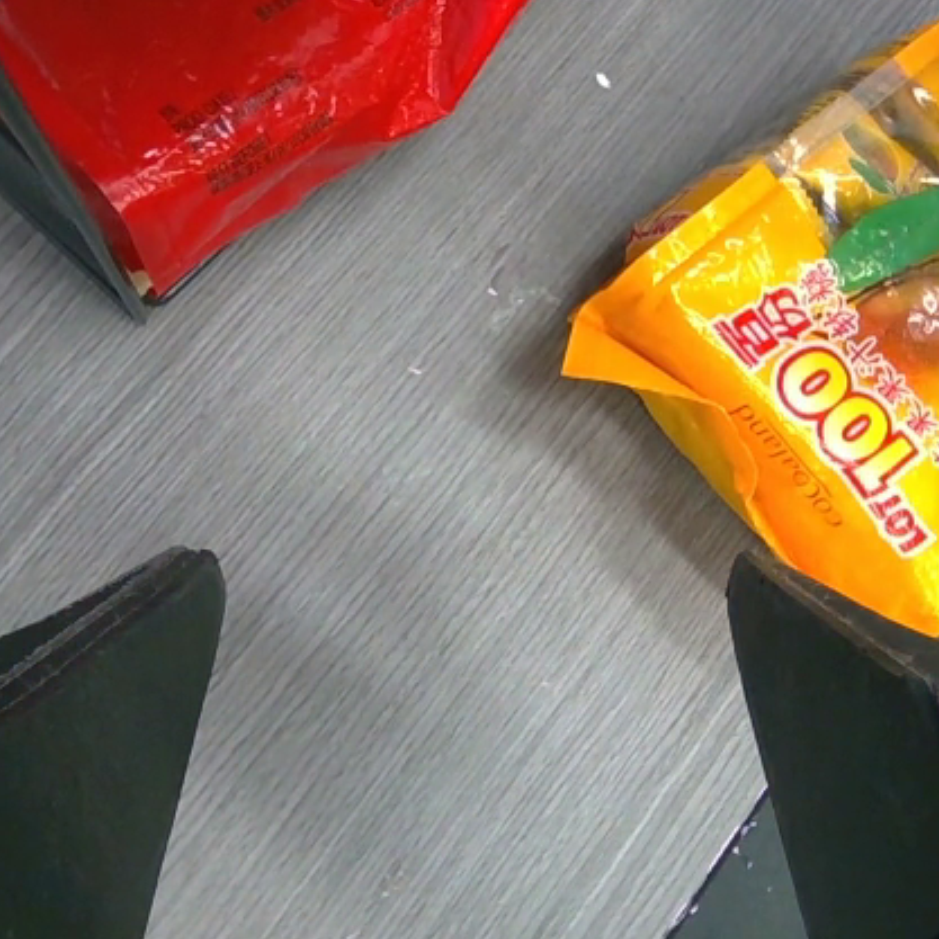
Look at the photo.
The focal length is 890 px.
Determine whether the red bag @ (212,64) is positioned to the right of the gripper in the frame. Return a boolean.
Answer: false
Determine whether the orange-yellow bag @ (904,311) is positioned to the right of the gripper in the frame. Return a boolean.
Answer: true
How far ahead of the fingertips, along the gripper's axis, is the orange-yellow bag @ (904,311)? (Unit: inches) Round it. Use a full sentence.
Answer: The forward offset of the orange-yellow bag @ (904,311) from the gripper's fingertips along the gripper's pointing direction is 4 in.
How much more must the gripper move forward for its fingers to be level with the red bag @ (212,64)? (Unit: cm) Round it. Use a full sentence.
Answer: Moving straight along its axis, the tool tip reaches the level of the red bag @ (212,64) after 10 cm.
